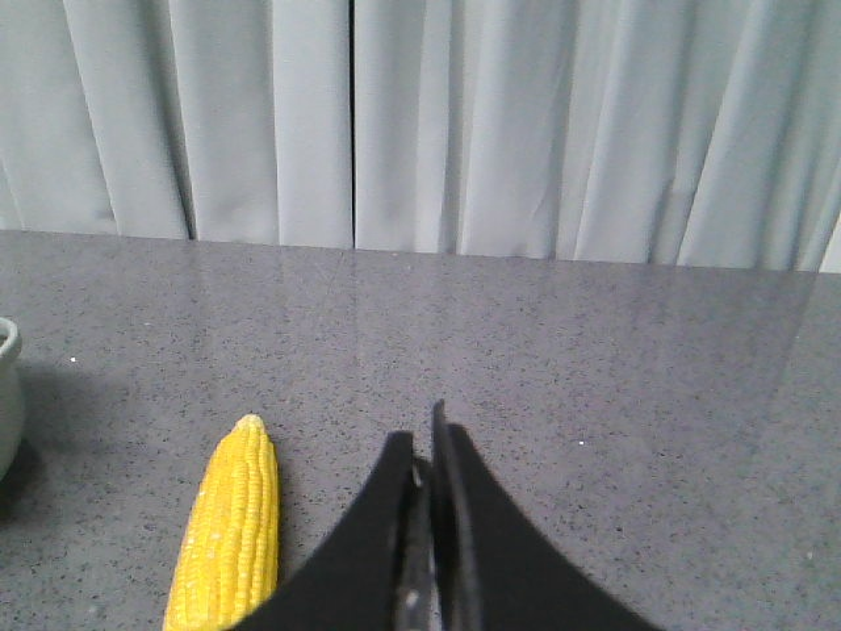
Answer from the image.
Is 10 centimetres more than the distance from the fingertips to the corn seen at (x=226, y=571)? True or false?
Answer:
False
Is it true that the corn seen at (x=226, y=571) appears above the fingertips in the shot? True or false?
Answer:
False
